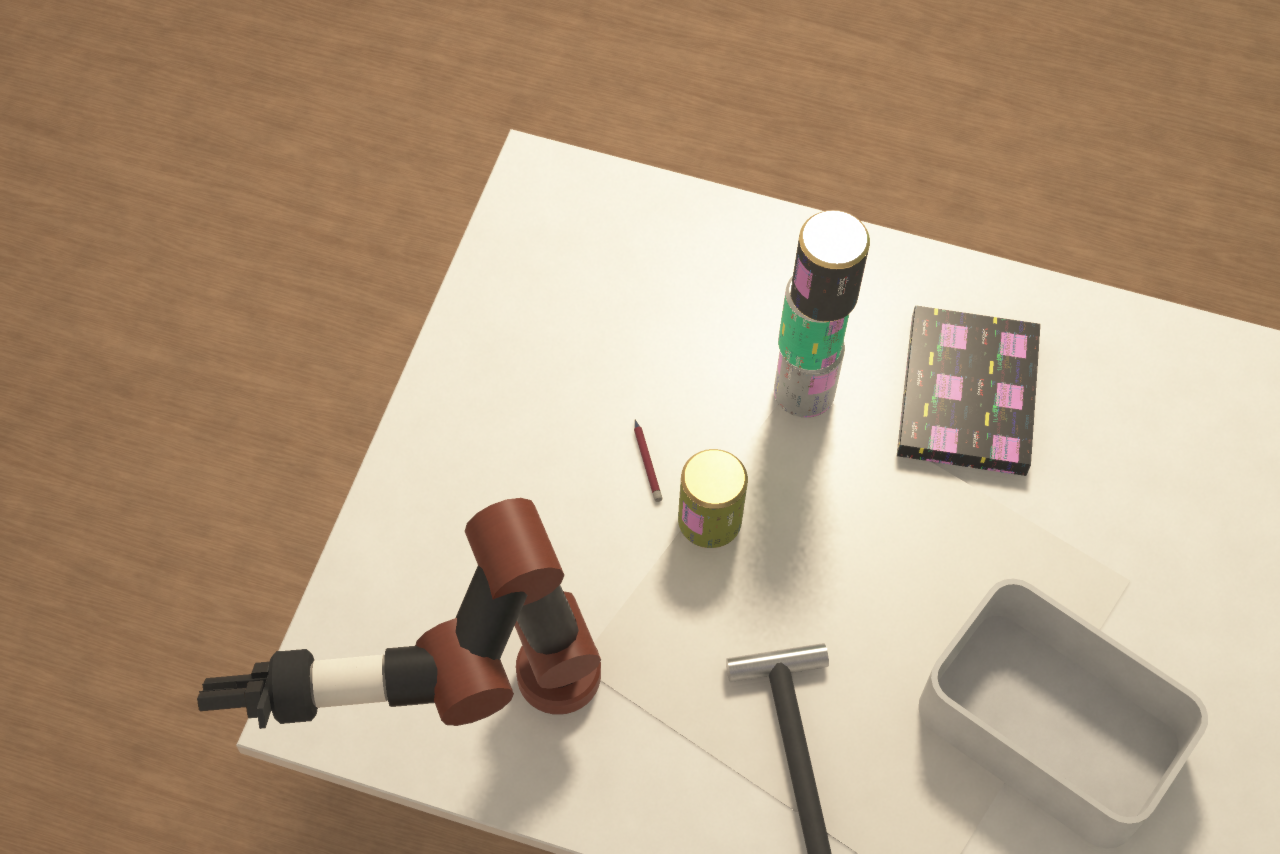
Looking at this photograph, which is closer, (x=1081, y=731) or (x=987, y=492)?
(x=1081, y=731)

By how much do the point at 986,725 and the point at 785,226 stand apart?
0.723m

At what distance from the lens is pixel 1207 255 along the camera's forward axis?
11.135ft

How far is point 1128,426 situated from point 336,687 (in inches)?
40.31

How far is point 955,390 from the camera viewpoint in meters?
2.114

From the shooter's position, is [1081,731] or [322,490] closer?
[1081,731]

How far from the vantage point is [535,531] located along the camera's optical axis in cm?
163.4

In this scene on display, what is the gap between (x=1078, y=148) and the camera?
3515 mm

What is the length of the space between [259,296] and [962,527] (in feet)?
5.577

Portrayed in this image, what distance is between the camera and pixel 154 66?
11.756ft

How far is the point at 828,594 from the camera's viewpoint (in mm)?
2014

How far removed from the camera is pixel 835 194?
135.90 inches

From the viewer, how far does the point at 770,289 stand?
7.271ft

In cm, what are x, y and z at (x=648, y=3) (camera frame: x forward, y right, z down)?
(368.3, 1.8, -87.6)

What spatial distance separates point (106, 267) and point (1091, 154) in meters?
1.913

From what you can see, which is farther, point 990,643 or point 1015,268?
point 1015,268

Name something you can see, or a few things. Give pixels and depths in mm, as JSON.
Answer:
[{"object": "bin", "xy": [1062, 713], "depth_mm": 1946}, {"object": "box", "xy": [970, 390], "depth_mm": 2114}]

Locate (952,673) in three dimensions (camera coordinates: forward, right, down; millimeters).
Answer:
(1967, 345, 272)
